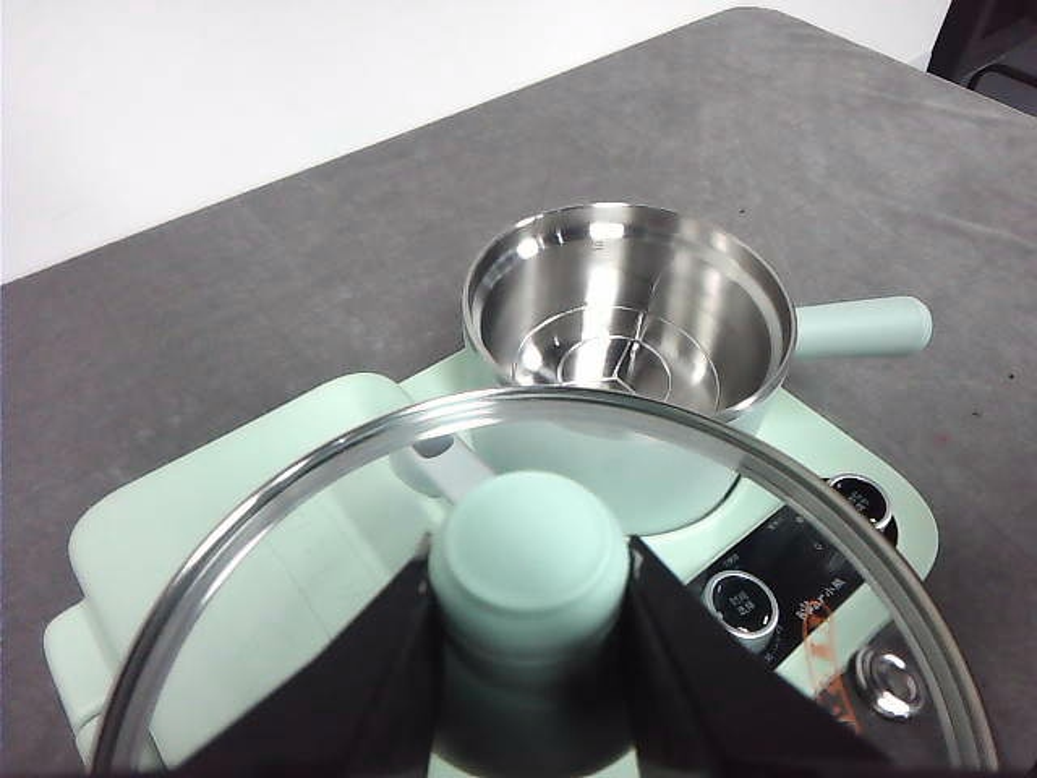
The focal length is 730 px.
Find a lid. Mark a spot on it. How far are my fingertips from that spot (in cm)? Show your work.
Where the fingertips would meet: pixel (536, 566), depth ≈ 12.3 cm
Lid: pixel (441, 595), depth ≈ 10.3 cm
Forward = object depth - fingertip depth = 10.3 - 12.3 = -2.0 cm
Right of the fingertips ≈ -1.3 cm
Down from the fingertips ≈ -0.1 cm
Distance = √(forward² + right² + down²) = √((-2.0)² + (-1.3)² + (-0.1)²) = 2.4 cm
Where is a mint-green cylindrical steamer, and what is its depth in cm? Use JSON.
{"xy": [642, 300], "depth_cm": 41.2}
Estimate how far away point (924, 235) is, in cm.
61.9
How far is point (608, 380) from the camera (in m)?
0.403
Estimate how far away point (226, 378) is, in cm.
49.6
